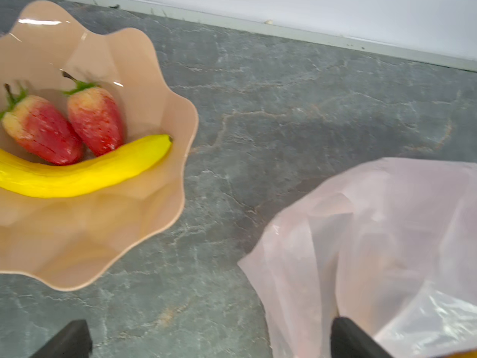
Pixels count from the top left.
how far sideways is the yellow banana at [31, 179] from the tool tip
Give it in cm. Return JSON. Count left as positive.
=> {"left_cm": 16.0}
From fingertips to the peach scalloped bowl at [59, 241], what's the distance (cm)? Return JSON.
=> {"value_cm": 20.2}
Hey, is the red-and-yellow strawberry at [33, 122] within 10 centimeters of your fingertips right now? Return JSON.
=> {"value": false}
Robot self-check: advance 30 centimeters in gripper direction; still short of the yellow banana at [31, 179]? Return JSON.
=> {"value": false}
